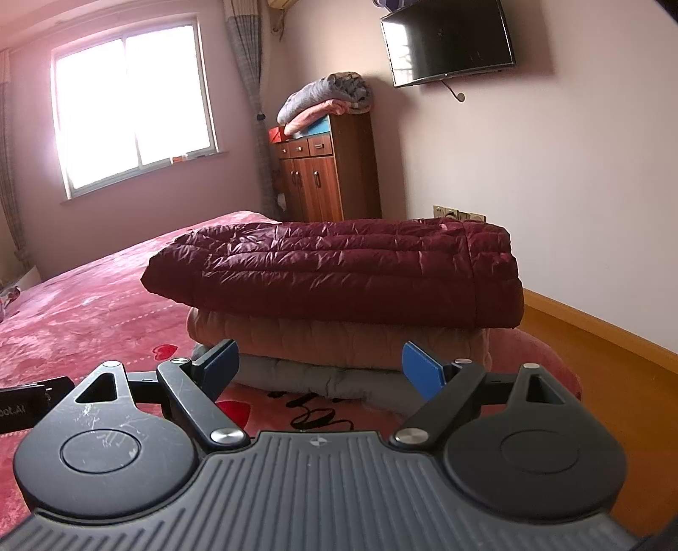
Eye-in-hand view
- depth of the spot at pixel (174, 137): 203 centimeters.
- distance from camera to the spot at pixel (212, 96): 205 centimeters.
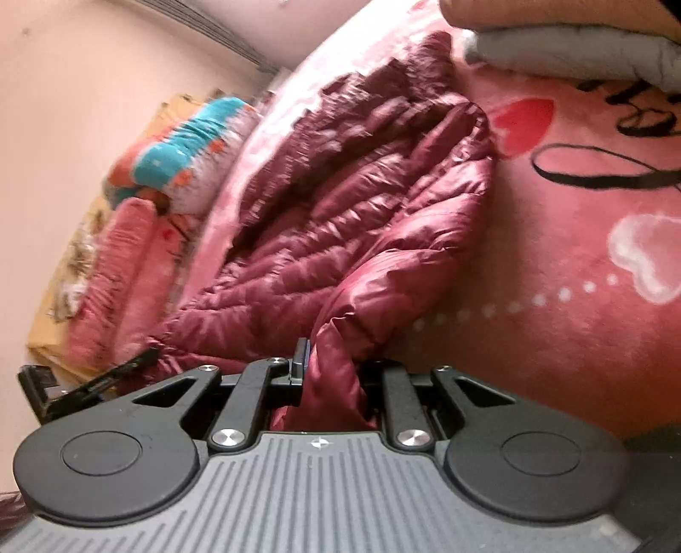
- depth of the spot at pixel (249, 139): 102 centimeters.
- distance from camera to the spot at pixel (123, 177): 89 centimeters.
